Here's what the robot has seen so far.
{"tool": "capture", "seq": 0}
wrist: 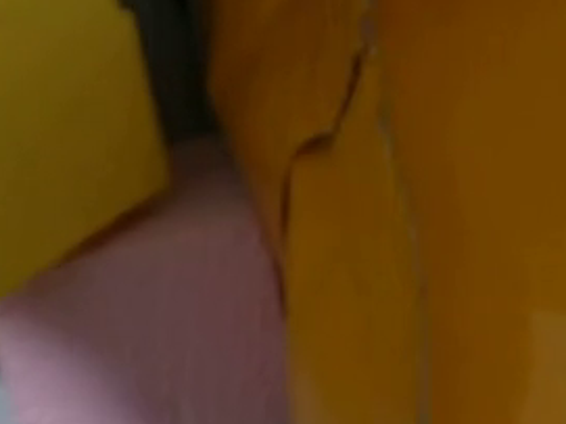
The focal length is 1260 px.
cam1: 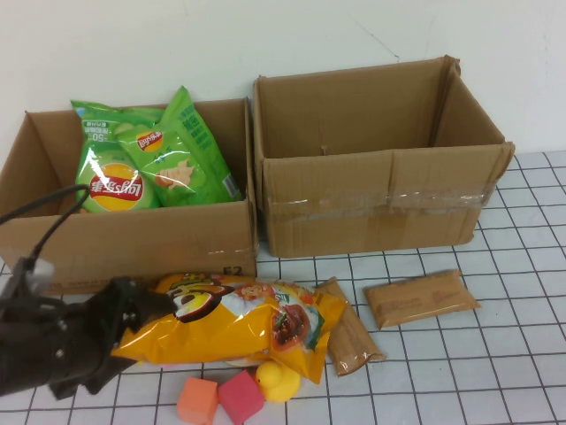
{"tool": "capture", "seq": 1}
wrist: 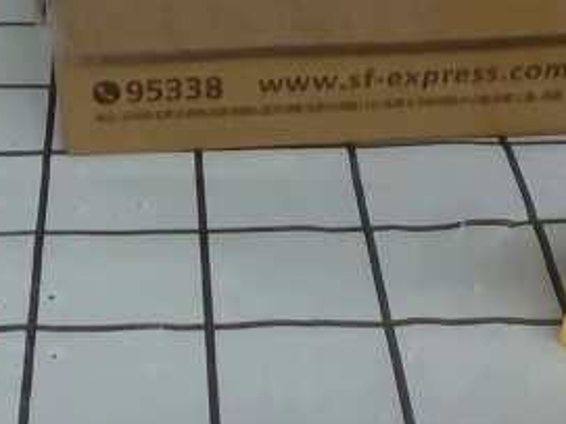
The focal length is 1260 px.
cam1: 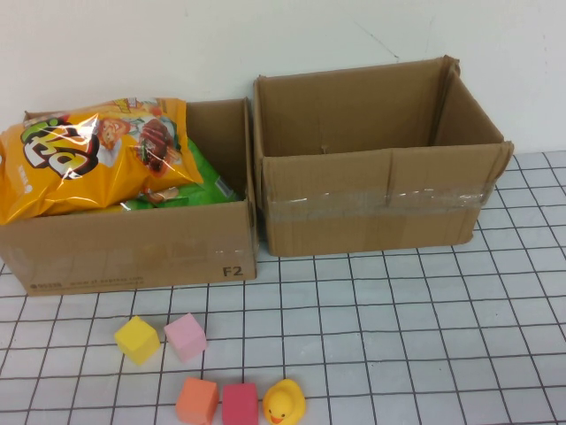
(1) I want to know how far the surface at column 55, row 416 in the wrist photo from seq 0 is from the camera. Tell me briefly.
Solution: Close to 0.171 meters.
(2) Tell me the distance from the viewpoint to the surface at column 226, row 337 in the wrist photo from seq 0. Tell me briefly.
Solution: Roughly 0.173 meters.
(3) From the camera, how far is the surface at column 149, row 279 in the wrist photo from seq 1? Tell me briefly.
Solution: Roughly 0.366 meters from the viewpoint.
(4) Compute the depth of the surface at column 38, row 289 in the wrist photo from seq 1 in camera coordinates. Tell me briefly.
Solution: Somewhere near 0.361 meters.
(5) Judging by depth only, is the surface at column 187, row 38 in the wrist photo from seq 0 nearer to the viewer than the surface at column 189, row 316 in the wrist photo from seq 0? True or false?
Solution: False
